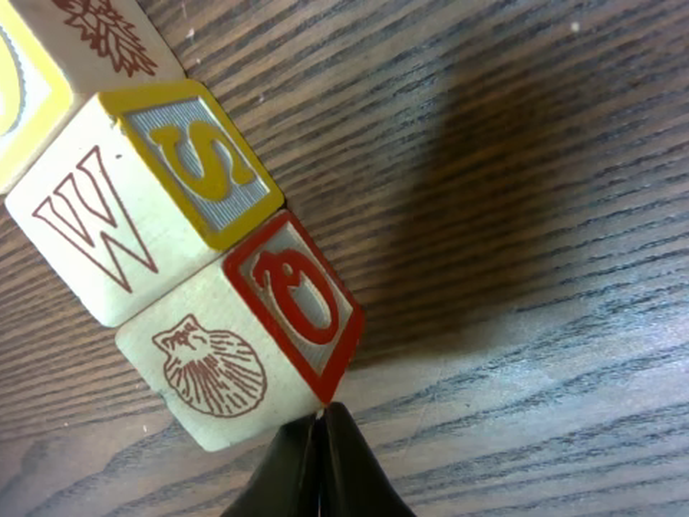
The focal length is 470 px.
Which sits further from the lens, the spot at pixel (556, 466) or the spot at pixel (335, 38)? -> spot at pixel (556, 466)
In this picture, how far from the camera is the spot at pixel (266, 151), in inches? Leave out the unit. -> 3.6
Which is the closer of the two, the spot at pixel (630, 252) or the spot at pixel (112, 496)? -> spot at pixel (630, 252)
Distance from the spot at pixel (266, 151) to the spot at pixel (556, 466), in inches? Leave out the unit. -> 3.6
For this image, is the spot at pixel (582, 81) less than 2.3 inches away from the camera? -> No
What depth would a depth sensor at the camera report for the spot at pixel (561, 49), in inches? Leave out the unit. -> 2.9
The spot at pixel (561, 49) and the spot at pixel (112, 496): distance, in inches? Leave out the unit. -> 7.0
